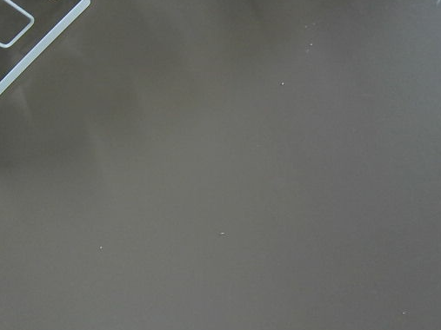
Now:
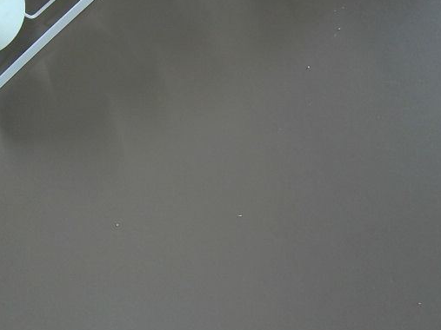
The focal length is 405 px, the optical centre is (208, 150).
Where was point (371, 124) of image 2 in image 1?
[346, 138]
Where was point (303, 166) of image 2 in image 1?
[280, 182]
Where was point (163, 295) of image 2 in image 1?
[149, 316]
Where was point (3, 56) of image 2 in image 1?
out of view
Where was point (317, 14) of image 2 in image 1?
[288, 31]
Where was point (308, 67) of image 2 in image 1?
[281, 84]
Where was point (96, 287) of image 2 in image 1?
[82, 310]
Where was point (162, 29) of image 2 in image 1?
[136, 52]
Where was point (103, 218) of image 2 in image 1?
[86, 242]
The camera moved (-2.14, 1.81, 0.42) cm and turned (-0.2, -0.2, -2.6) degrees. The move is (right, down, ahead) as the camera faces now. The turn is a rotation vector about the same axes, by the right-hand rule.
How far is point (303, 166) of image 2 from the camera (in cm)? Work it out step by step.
Same point in image 1: (280, 182)
Lens distortion: small
With the camera's turn undone = (280, 182) rotated by (0.2, 0.2, 2.6) degrees = (280, 184)
Parallax in x = 280 - 303 = -23 px
Pixels from centre = 280 - 208 = 72 px
Depth = (focal length * move right - pixels from centre * move ahead) / parallax = (405 * (-2.14) - 72 * 0.42) / (-23) = (-866.7 - 30.24) / (-23) = -896.94 / (-23) = 39.0 cm
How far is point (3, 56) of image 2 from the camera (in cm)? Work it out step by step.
Same point in image 1: out of view, so can't triangulate
Depth by eye: about 43.0 cm
